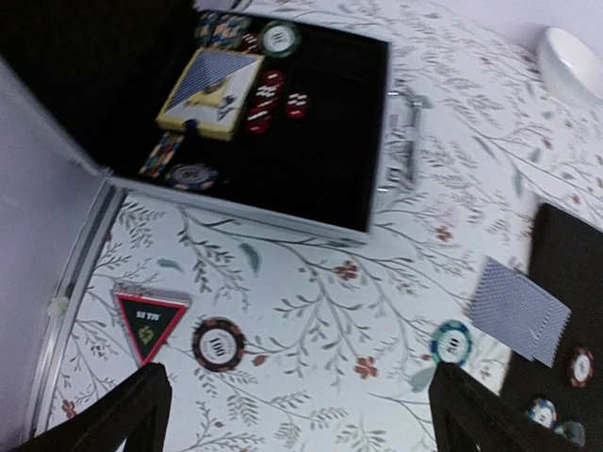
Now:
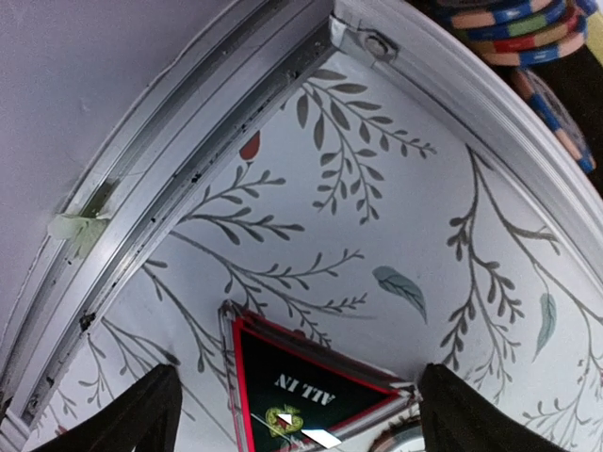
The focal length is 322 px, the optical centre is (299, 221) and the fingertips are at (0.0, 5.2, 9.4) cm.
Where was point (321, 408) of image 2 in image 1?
[157, 322]
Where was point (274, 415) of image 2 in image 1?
[141, 333]
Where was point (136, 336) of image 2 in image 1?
[89, 321]
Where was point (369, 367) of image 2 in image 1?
[169, 298]
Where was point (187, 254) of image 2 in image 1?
[99, 280]
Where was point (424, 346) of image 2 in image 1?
[188, 284]
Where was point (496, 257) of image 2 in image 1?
[204, 238]
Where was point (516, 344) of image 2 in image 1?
[238, 271]
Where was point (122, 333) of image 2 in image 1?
[83, 323]
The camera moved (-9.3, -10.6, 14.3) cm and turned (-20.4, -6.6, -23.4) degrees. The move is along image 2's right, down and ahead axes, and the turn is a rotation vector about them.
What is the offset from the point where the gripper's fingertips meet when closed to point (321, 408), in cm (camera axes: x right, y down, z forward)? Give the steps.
Same point in image 1: (157, 322)
Lens distortion: large, but it has little effect on this depth
Corrected for the turn = (157, 322) rotated by (20.4, 6.6, 23.4) degrees = (197, 152)
Disparity in y = 152 - 408 = -256 px
Pixels from centre = 152 - 221 = -69 px
Depth = (focal length · move down - pixels from centre · move ahead) / disparity = (322 · (-10.6) - (-69) · 14.3) / (-256) = (-3413.2 - (-986.7)) / (-256) = -2426.5 / (-256) = 9.5 cm
Right of the camera ≈ 0.8 cm
Down from the camera ≈ 6.2 cm
From the fingertips = (right, down, depth) - fingertips = (0.8, 6.2, 9.5) - (0.0, 5.2, 9.4) = (0.8, 1.0, 0.1) cm
Between the fingers? yes
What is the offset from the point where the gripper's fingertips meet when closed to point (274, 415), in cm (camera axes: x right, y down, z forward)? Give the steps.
Same point in image 1: (141, 333)
Lens distortion: large, but it has little effect on this depth
Corrected for the turn = (141, 333) rotated by (20.4, 6.6, 23.4) degrees = (181, 156)
Disparity in y = 156 - 415 = -259 px
Pixels from centre = 156 - 221 = -65 px
Depth = (focal length · move down - pixels from centre · move ahead) / disparity = (322 · (-10.6) - (-65) · 14.3) / (-259) = (-3413.2 - (-929.5)) / (-259) = -2483.7 / (-259) = 9.6 cm
Right of the camera ≈ -0.8 cm
Down from the camera ≈ 6.6 cm
From the fingertips = (right, down, depth) - fingertips = (-0.8, 6.6, 9.6) - (0.0, 5.2, 9.4) = (-0.8, 1.4, 0.2) cm
Between the fingers? maybe
